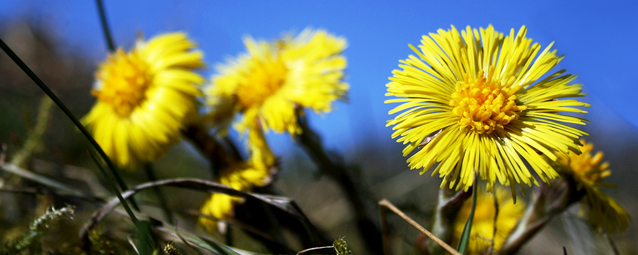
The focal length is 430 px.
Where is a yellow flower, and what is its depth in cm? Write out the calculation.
Pixel: (483, 108)
Opposite edges: (388, 90), (583, 123)
Apparent span = sqrt((583 - 388)^2 + (123 - 90)^2) = 198 px
Actual span ≈ 2.7 cm
Distance = focal length * actual span / apparent span = 430 * 2.7 / 198 = 5.9 cm
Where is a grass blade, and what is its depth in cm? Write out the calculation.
Pixel: (124, 203)
Opposite edges: (87, 150), (153, 249)
Apparent span = sqrt((153 - 87)^2 + (249 - 150)^2) = 119 px
Actual span ≈ 1.5 cm
Distance = focal length * actual span / apparent span = 430 * 1.5 / 119 = 5.4 cm
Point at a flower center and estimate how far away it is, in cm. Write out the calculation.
Pixel: (485, 102)
Opposite edges: (450, 102), (526, 106)
Apparent span = sqrt((526 - 450)^2 + (106 - 102)^2) = 76 px
Actual span ≈ 1.0 cm
Distance = focal length * actual span / apparent span = 430 * 1.0 / 76 = 5.7 cm
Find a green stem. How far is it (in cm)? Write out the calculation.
Pixel: (158, 192)
Opposite edges: (146, 163), (171, 222)
Apparent span = sqrt((171 - 146)^2 + (222 - 163)^2) = 64 px
Actual span ≈ 1.4 cm
Distance = focal length * actual span / apparent span = 430 * 1.4 / 64 = 9.4 cm
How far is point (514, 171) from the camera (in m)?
0.055
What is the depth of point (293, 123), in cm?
9.0
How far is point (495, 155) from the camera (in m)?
0.057
